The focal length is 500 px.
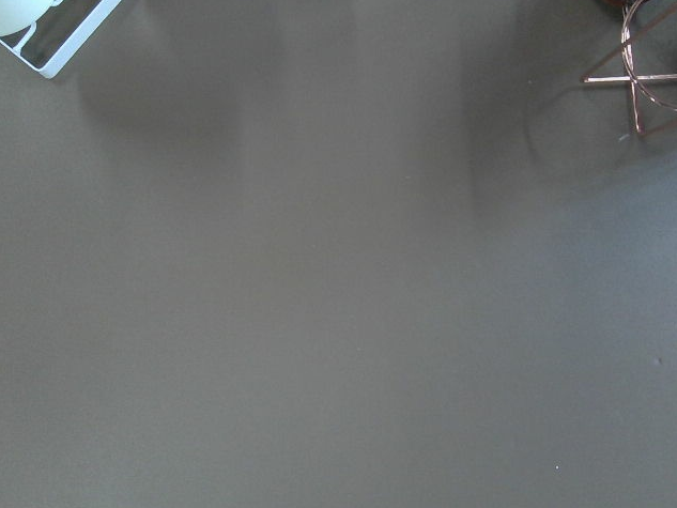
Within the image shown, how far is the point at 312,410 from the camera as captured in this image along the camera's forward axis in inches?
14.01

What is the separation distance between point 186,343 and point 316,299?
97 millimetres

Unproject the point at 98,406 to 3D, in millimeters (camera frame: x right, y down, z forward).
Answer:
(-169, 108, 351)

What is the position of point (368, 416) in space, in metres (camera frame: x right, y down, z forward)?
(0.022, 0.117, 0.357)

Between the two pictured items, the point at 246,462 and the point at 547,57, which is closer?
the point at 246,462

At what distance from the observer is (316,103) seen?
36.8 cm

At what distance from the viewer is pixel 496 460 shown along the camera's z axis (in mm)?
359

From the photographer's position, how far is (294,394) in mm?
356

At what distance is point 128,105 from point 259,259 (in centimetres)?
14.7

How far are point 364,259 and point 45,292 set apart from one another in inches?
9.00

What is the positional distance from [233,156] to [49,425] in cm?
23.0

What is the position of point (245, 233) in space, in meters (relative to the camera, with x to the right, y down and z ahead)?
(-0.067, -0.015, 0.361)

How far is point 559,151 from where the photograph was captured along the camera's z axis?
1.222 feet

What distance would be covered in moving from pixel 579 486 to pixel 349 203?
26.5 centimetres

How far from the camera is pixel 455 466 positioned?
0.357 m

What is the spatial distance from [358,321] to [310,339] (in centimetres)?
3.7

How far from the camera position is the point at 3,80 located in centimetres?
36.0

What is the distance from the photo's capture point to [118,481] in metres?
0.349

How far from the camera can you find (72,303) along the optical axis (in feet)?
1.161
